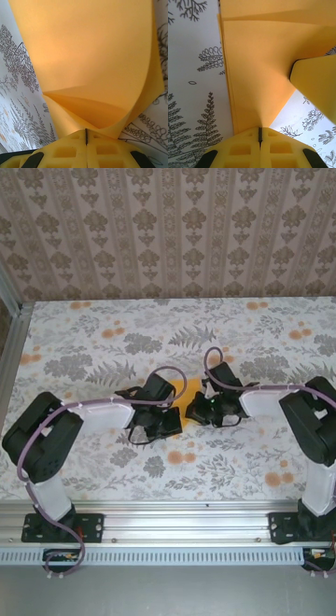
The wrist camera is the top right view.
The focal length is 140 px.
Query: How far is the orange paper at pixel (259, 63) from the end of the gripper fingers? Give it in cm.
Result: 4.9 cm
